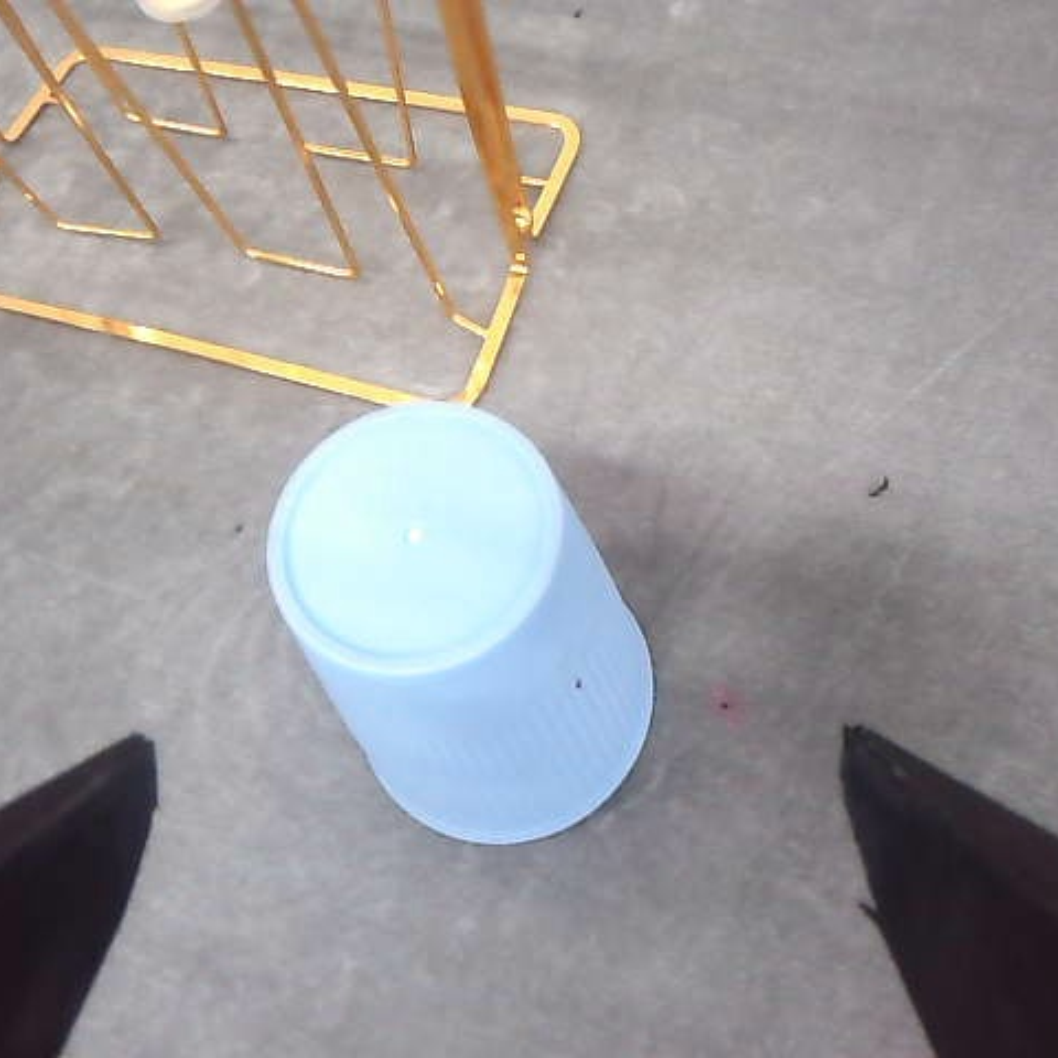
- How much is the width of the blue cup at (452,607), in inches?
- 2.4 inches
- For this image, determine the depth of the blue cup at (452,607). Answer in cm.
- 17.7 centimetres
